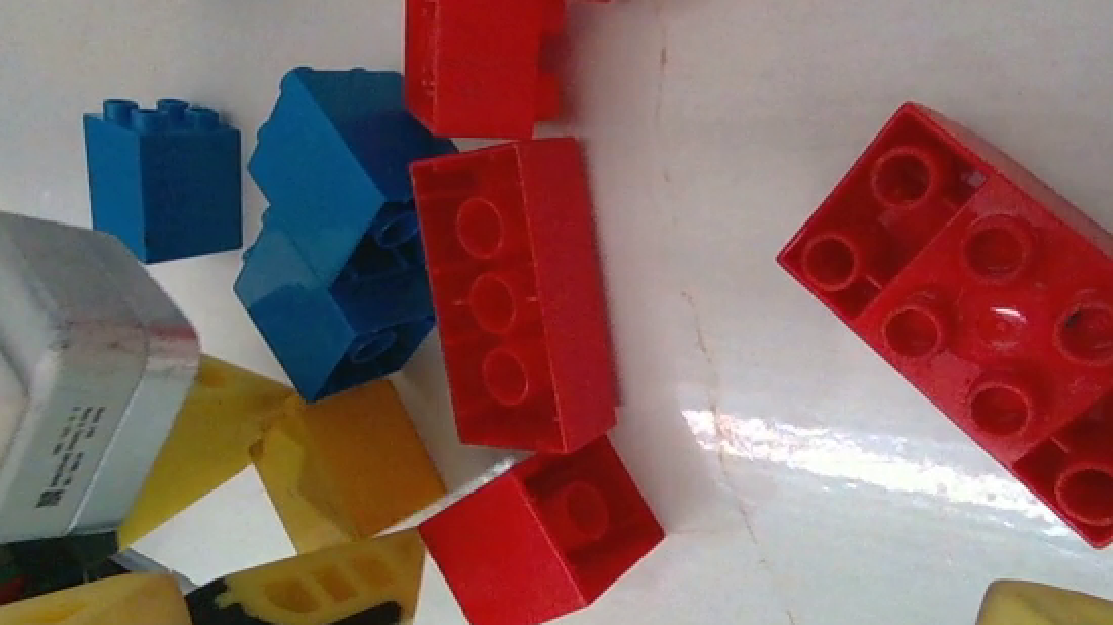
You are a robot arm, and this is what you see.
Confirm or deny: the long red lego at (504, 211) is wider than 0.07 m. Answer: No.
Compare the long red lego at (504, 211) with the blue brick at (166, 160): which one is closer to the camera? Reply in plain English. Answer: Pretty sure it's the long red lego.
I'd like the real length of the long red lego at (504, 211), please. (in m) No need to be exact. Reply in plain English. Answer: 0.06 m, roughly.
